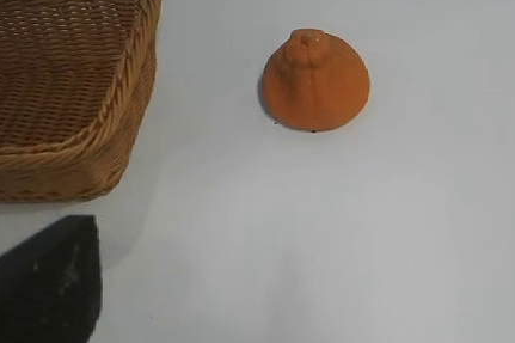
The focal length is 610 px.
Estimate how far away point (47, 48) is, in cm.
57.3
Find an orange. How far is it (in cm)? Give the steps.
Pixel: (317, 80)
Opposite edges: (267, 63), (365, 104)
Apparent span = √((365 − 267)² + (104 − 63)²) = 106 px
True span ≈ 9.3 cm
Depth = focal length × true span / apparent span = 610 × 9.3 / 106 = 53.5 cm
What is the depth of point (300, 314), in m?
0.409
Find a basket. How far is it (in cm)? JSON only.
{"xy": [47, 85], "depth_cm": 57.3}
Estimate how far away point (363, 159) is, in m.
0.495
